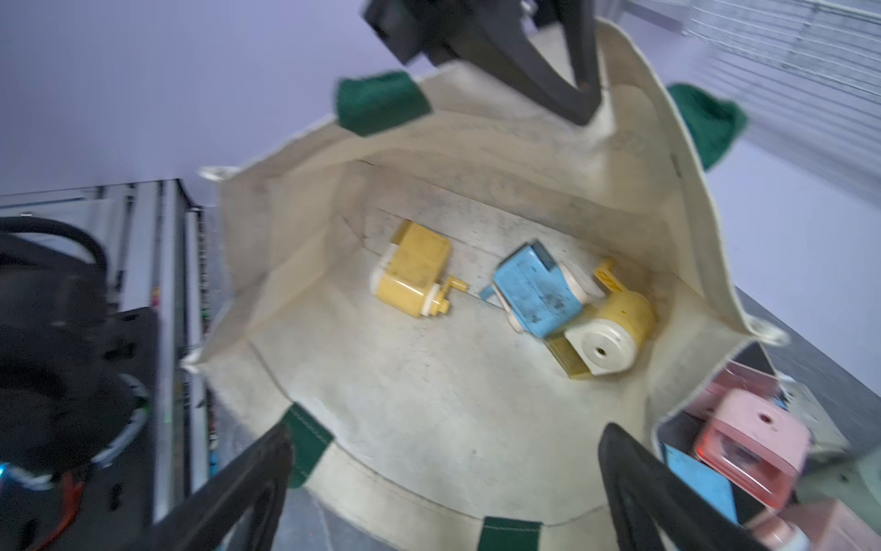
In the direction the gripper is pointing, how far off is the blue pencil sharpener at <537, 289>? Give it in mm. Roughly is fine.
Roughly 204 mm
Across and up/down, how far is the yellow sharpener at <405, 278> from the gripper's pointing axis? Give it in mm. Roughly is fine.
Left 40 mm, then down 63 mm
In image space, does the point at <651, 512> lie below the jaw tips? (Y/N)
Y
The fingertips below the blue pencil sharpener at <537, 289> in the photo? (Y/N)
Y
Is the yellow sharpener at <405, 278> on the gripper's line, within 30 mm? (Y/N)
N
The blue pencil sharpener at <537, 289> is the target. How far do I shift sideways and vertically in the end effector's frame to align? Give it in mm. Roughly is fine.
Right 93 mm, then down 66 mm
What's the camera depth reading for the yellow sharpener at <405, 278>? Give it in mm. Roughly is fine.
Roughly 321 mm
